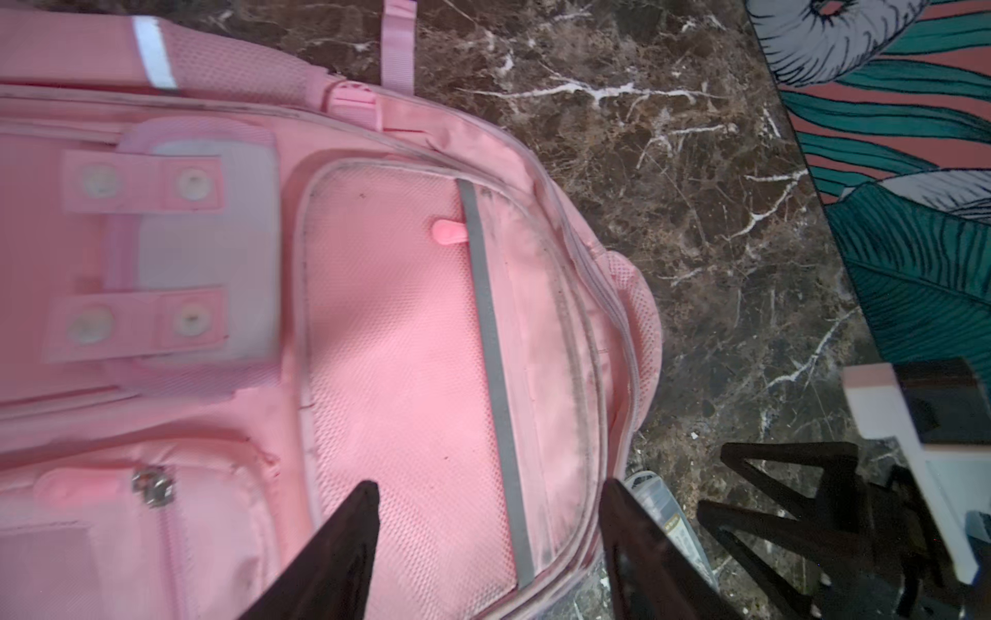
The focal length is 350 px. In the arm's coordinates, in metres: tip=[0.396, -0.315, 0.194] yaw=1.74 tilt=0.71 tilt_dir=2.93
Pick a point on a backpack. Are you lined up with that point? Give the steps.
Backpack: pixel (318, 295)
Spot straight below the gripper: (426, 436)
Gap right in the picture: about -0.058 m
Gap up in the picture: about 0.067 m
Picture right, in the arm's axes = (cos(yaw), sin(yaw)) = (cos(1.74), sin(1.74)) = (-0.168, 0.986)
Picture up, in the arm's axes = (-sin(yaw), cos(yaw)) = (-0.986, -0.168)
Move = gap right * picture right + gap up * picture up = -0.058 * (-0.168, 0.986) + 0.067 * (-0.986, -0.168) = (-0.056, -0.068) m
Goal = tip + move = (0.396, -0.315) + (-0.056, -0.068) = (0.340, -0.383) m
Length of the move = sqrt((-0.056)^2 + (-0.068)^2) = 0.088 m
Lined up (within 0.02 m)? 0.088 >= 0.02, so no
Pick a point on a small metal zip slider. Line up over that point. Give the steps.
Small metal zip slider: pixel (153, 483)
Spot straight below the gripper: (426, 436)
Gap right in the picture: about -0.112 m
Gap up in the picture: about -0.010 m
Picture right, in the arm's axes = (cos(yaw), sin(yaw)) = (cos(1.74), sin(1.74)) = (-0.168, 0.986)
Picture up, in the arm's axes = (-sin(yaw), cos(yaw)) = (-0.986, -0.168)
Move = gap right * picture right + gap up * picture up = -0.112 * (-0.168, 0.986) + (-0.010) * (-0.986, -0.168) = (0.029, -0.109) m
Goal = tip + move = (0.396, -0.315) + (0.029, -0.109) = (0.425, -0.424) m
Length of the move = sqrt(0.029^2 + (-0.109)^2) = 0.113 m
Lined up before the move (within 0.02 m)? 0.113 >= 0.02, so no
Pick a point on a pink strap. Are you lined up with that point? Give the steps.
Pink strap: pixel (101, 326)
Spot straight below the gripper: (426, 436)
Gap right in the picture: about -0.139 m
Gap up in the picture: about 0.049 m
Picture right, in the arm's axes = (cos(yaw), sin(yaw)) = (cos(1.74), sin(1.74)) = (-0.168, 0.986)
Picture up, in the arm's axes = (-sin(yaw), cos(yaw)) = (-0.986, -0.168)
Move = gap right * picture right + gap up * picture up = -0.139 * (-0.168, 0.986) + 0.049 * (-0.986, -0.168) = (-0.025, -0.145) m
Goal = tip + move = (0.396, -0.315) + (-0.025, -0.145) = (0.371, -0.460) m
Length of the move = sqrt((-0.025)^2 + (-0.145)^2) = 0.147 m
Lined up (within 0.02 m)? 0.147 >= 0.02, so no
